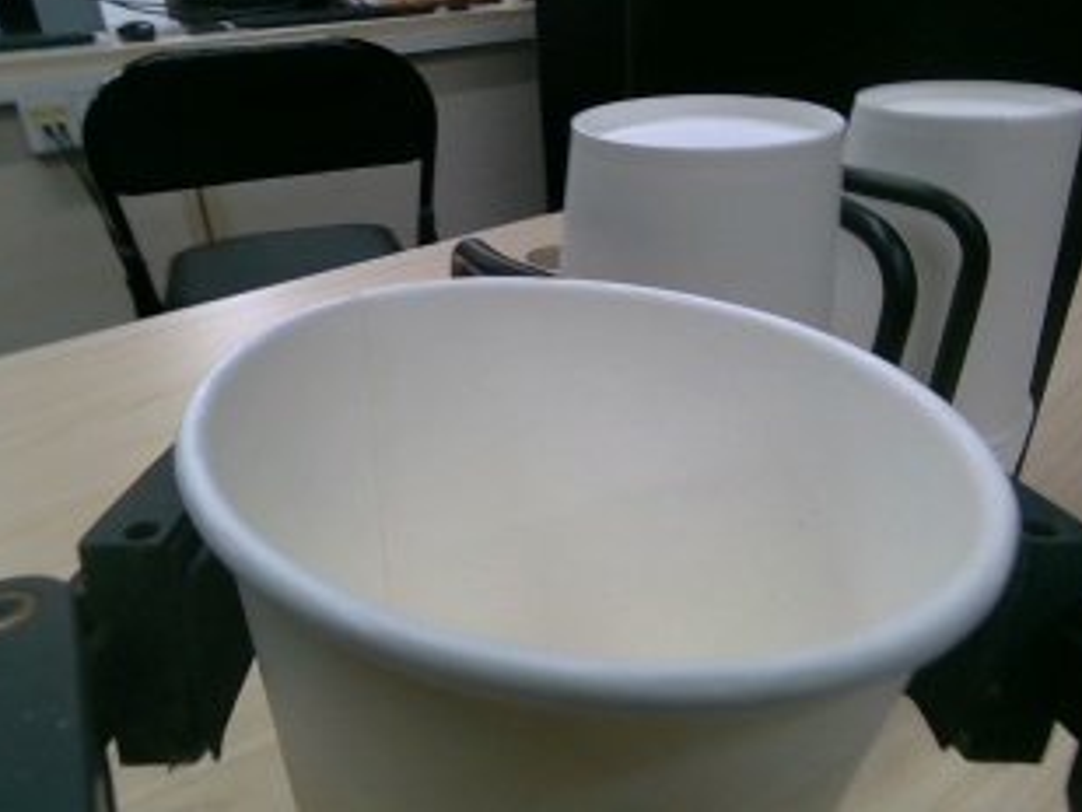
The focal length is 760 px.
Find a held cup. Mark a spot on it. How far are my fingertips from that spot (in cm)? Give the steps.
Where the fingertips would meet: pixel (541, 442), depth ~ 11.4 cm
Held cup: pixel (593, 551), depth ~ 10.7 cm
Ahead = object depth - fingertip depth = 10.7 - 11.4 = -0.7 cm
Right of the fingertips ~ 0.7 cm
Down from the fingertips ~ 1.5 cm
Distance = sqrt(ahead**2 + right**2 + down**2) = sqrt((-0.7)**2 + 0.7**2 + 1.5**2) = 1.8 cm
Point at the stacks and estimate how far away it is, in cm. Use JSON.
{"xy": [705, 197], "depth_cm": 13.8}
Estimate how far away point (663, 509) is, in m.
0.101
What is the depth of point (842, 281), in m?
0.219
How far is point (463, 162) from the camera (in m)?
1.730
